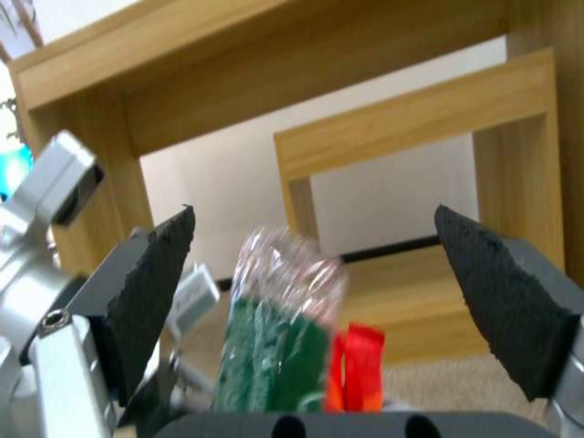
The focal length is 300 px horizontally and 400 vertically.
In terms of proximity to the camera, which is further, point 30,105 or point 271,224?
point 271,224

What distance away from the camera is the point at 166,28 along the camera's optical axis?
0.636 meters

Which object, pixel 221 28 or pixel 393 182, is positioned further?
pixel 393 182

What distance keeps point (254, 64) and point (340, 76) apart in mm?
261

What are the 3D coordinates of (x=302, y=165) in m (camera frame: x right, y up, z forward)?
(0.019, 0.087, 0.649)

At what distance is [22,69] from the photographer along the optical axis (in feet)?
2.260

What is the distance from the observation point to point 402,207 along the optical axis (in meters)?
1.212

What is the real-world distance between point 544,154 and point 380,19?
0.471m

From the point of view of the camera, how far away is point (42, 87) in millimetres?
690

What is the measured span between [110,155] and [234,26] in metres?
0.549

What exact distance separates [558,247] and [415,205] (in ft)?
1.996

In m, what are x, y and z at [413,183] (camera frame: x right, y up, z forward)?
(0.483, 0.107, 1.191)

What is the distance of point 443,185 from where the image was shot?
1.174 metres

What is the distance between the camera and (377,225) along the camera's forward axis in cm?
123.9

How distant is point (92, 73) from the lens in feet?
2.208

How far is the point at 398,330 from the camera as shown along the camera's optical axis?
676mm

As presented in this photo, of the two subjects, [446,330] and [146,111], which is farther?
[146,111]
